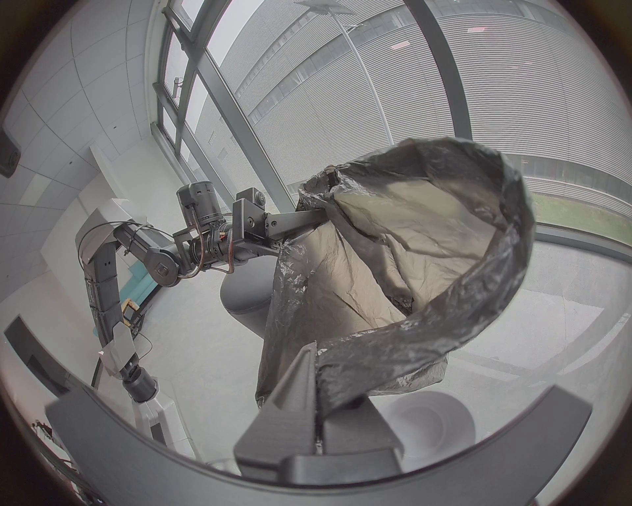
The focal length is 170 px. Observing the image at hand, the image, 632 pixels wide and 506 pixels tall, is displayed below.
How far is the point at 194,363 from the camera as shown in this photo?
2.809 ft

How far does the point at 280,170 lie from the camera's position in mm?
1375

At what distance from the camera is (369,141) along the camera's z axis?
2.552 ft

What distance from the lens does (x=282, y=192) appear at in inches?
59.07

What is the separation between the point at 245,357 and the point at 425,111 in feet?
4.68

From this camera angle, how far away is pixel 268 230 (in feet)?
0.62

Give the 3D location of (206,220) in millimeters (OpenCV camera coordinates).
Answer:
(-152, -47, 211)

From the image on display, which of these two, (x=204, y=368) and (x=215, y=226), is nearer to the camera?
(x=215, y=226)

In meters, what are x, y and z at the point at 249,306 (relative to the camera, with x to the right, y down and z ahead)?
(-0.150, 0.117, 0.357)

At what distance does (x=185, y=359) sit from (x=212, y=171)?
2424mm

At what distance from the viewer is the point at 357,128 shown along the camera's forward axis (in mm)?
761

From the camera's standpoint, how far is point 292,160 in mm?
1216

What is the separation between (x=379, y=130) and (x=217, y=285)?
172.2 cm

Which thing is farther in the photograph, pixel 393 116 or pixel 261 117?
pixel 261 117

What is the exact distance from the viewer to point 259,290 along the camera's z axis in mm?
366

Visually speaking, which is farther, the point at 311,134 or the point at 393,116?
the point at 311,134

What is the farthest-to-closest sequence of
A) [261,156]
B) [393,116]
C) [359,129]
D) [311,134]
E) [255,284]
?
[261,156], [311,134], [359,129], [393,116], [255,284]

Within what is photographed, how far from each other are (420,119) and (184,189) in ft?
2.87

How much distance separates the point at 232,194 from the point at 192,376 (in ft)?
7.80

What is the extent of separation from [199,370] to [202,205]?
3.717 feet

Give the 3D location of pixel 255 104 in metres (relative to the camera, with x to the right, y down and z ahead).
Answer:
(-0.451, -1.110, 0.976)

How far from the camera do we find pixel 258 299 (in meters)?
0.35

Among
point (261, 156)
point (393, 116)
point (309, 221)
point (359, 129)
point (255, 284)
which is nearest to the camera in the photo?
point (309, 221)
